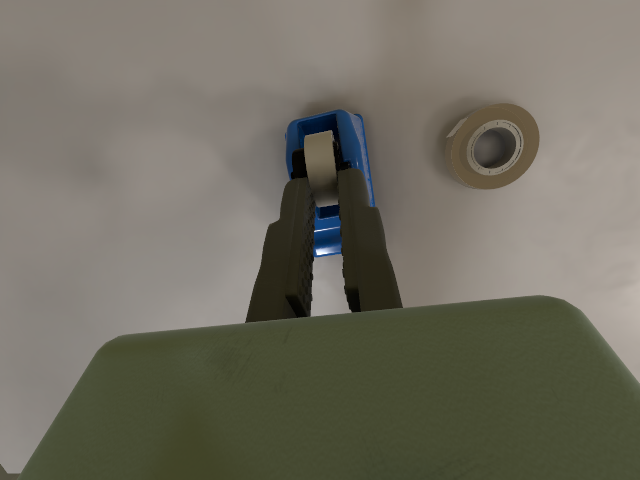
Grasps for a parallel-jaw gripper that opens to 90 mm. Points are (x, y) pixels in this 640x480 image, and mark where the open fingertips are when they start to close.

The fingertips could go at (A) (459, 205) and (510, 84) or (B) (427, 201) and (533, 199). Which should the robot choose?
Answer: A

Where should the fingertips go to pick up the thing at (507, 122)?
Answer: [[482, 204], [490, 89]]

